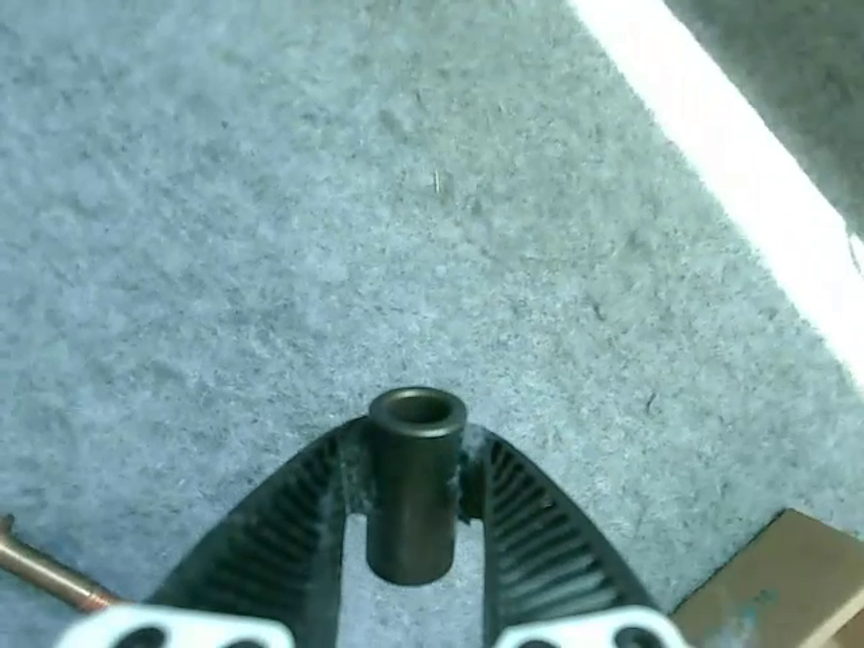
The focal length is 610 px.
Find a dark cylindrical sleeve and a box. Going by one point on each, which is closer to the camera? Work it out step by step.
Dark cylindrical sleeve: at (416, 488), depth ≈ 11.4 cm
Box: at (790, 587), depth ≈ 21.2 cm
Compare the depths: 11.4 < 21.2
Closer to the camera: dark cylindrical sleeve
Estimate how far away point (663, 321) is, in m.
0.24
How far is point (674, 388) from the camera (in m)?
0.24
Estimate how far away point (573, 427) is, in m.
0.23
